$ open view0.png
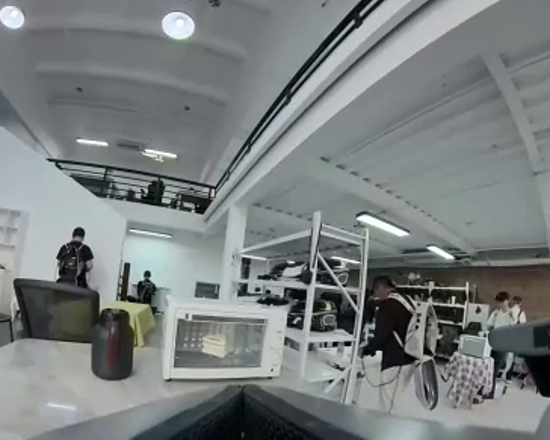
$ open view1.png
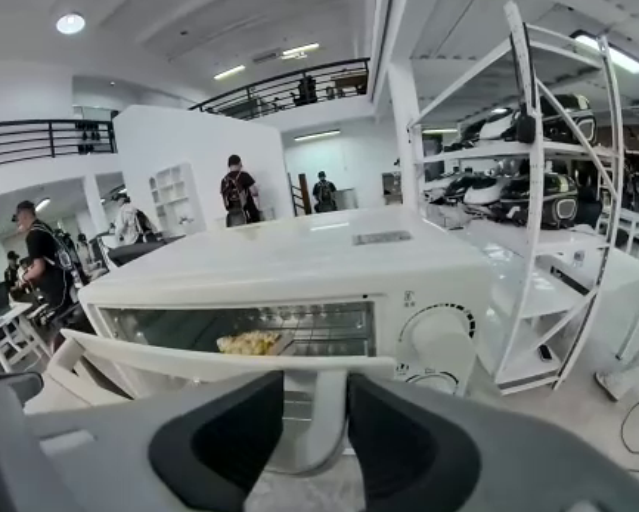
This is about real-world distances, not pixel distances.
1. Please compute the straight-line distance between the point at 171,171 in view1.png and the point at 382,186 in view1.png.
Roughly 14.6 ft.
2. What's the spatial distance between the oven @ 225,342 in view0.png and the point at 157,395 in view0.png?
About 0.9 ft.
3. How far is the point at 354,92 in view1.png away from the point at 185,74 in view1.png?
It's about 15.4 ft.
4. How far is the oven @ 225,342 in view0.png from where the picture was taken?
It's roughly 2.2 ft from the lens.
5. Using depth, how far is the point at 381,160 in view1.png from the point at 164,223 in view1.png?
The distance is about 16.0 ft.
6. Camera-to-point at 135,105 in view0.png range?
Roughly 17.8 ft from the viewpoint.
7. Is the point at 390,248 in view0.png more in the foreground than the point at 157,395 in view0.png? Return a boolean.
False
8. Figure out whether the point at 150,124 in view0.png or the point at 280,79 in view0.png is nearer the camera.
The point at 280,79 in view0.png, by the look of it.
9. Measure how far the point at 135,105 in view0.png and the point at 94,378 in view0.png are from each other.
Around 22.8 ft, point to point.
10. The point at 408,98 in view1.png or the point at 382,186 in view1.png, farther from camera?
It would be the point at 382,186 in view1.png.
